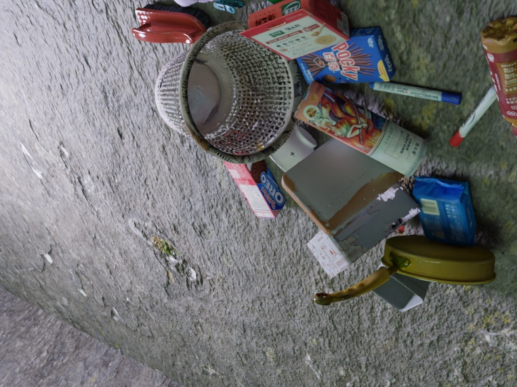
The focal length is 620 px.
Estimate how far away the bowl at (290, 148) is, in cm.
114.7
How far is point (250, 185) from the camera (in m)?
1.276
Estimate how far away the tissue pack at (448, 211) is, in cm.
108.8
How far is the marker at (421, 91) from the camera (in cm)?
96.0
